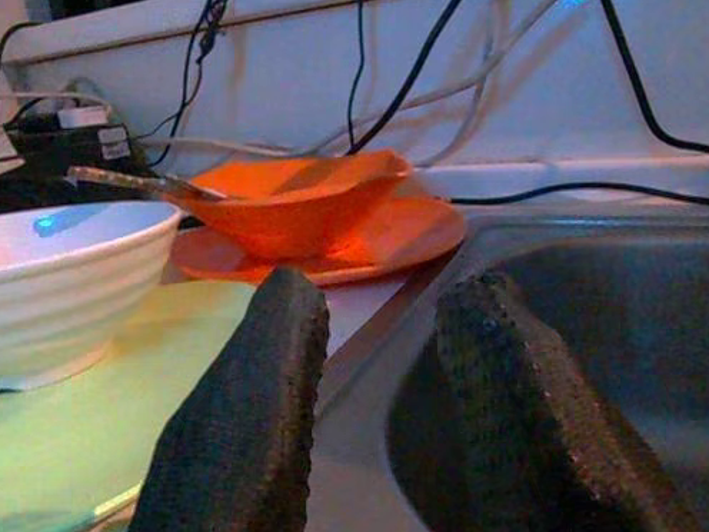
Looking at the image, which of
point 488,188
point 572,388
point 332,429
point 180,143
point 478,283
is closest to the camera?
point 572,388

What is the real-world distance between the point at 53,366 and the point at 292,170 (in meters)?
0.306

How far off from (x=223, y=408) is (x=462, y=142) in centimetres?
51.1

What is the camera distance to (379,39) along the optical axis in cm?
53.8

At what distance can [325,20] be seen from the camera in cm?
55.7

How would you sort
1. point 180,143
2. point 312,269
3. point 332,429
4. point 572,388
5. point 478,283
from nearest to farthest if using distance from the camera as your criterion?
point 572,388 → point 478,283 → point 332,429 → point 312,269 → point 180,143

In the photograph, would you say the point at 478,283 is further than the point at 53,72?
No

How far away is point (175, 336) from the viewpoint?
297mm

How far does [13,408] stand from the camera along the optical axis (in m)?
0.249

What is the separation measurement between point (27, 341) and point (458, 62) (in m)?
0.419

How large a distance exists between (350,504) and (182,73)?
1.967ft

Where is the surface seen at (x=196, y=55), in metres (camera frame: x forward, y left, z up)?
(0.639, 0.179, 0.238)

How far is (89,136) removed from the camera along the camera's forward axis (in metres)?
0.650

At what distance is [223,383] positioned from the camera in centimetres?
7.0

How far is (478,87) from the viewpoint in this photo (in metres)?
0.514

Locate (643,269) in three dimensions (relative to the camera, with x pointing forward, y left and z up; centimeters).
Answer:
(43.5, -21.9, -0.3)

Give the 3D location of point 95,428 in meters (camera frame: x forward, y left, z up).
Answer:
(0.227, 0.103, -0.065)

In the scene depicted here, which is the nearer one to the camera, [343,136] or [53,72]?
[343,136]

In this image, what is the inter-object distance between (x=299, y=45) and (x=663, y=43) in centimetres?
32.9

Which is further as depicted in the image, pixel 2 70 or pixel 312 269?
pixel 2 70

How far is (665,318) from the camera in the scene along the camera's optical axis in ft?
1.441

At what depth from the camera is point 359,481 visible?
0.192m
